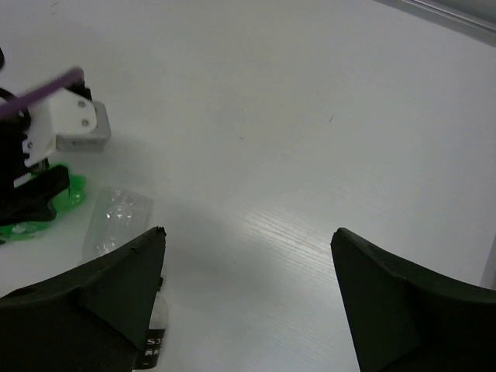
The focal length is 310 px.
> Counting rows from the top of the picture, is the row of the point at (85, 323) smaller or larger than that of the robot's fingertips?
larger
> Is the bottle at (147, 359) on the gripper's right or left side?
left
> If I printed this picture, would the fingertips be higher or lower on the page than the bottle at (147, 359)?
higher
